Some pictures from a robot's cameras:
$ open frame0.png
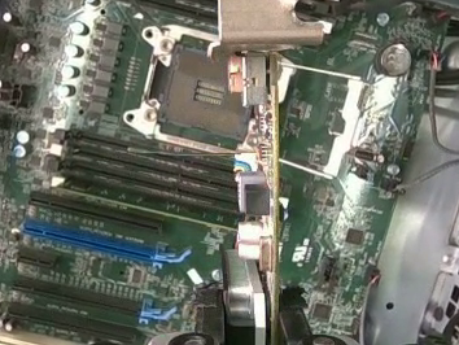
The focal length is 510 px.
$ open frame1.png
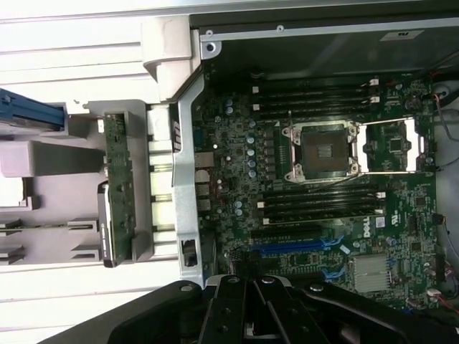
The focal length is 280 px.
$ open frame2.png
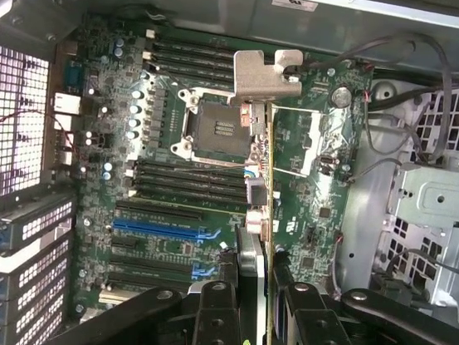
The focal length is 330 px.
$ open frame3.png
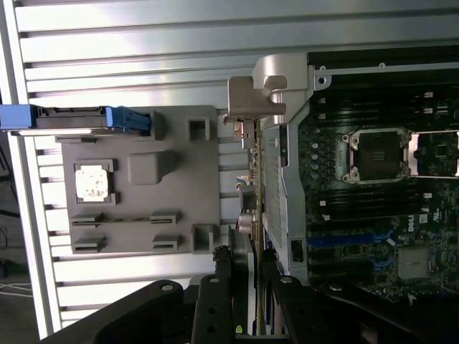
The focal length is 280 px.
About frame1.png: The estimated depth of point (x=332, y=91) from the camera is 13.6 inches.
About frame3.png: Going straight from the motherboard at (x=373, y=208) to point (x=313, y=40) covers 9.7 inches.
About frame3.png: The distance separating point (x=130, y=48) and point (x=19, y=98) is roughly 6.8 inches.
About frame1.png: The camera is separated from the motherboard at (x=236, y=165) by 13.8 inches.
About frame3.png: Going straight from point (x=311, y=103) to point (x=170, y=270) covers 12.4 inches.
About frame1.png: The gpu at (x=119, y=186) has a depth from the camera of 12.0 inches.
